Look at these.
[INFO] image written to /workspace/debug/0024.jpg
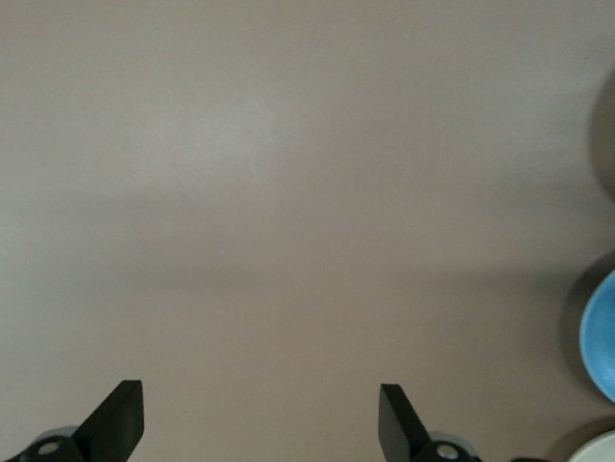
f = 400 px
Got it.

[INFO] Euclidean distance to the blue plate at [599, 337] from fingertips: 41 cm
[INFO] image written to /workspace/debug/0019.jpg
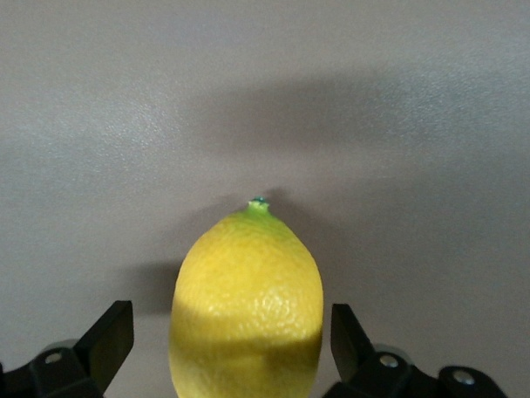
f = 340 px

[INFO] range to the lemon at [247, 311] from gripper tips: 5 cm
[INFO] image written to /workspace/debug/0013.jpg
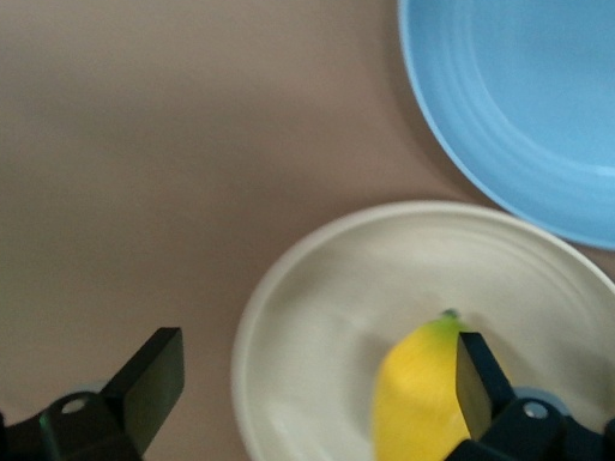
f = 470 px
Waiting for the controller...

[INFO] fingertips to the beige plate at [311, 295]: 7 cm
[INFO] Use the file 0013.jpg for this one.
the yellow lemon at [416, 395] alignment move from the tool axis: 4 cm right, then 3 cm down
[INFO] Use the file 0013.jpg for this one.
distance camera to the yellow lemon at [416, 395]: 19 cm
